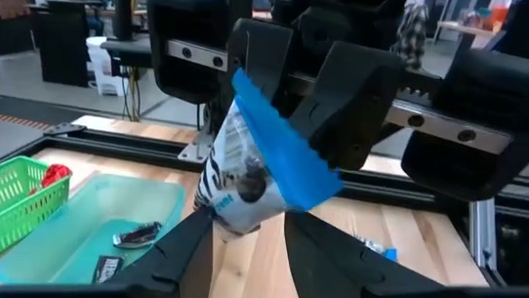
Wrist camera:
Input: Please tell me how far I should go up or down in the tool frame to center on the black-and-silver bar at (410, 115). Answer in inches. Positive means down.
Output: -1.1
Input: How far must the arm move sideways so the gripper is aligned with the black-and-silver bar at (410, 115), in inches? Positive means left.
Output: -2.9
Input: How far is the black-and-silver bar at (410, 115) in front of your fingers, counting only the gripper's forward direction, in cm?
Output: 4.0
